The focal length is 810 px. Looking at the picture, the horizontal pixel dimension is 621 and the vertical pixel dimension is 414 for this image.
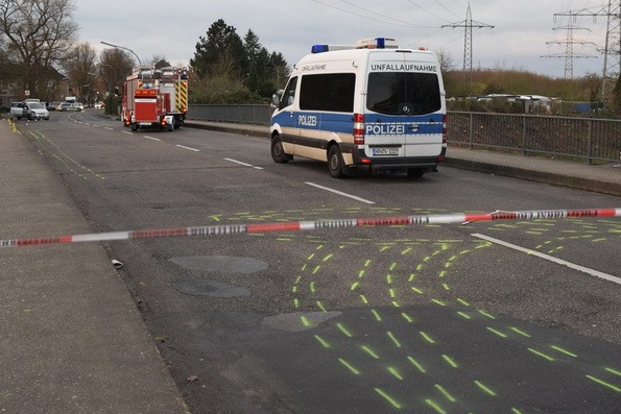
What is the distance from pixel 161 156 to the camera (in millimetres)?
21760

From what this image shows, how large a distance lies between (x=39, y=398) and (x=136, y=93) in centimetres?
3583

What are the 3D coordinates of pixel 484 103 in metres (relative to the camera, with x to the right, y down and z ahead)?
(7.58, -4.49, 34.87)

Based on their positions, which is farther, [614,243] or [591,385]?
[614,243]

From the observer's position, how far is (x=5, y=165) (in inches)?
765

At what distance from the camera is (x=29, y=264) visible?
25.8 ft

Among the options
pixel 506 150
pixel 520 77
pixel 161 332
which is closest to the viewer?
pixel 161 332

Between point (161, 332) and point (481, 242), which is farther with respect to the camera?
point (481, 242)

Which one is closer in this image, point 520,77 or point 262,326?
point 262,326

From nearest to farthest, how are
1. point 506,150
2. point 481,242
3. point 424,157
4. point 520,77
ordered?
point 481,242 < point 424,157 < point 506,150 < point 520,77

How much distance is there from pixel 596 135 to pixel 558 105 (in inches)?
1076

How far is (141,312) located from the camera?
646 cm

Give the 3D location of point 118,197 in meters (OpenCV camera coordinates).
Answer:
(-3.16, -0.16, 13.36)

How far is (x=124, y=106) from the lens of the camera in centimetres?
4337

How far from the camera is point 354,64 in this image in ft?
50.4

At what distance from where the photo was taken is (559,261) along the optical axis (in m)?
8.21

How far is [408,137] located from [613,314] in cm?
935

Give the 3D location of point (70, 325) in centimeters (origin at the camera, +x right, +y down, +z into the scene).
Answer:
(-174, 86, 590)

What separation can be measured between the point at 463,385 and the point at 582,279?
3.09 meters

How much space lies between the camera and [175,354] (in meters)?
5.45

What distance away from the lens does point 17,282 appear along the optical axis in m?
7.16

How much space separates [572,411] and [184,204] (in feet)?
28.6

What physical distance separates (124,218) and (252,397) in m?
6.91
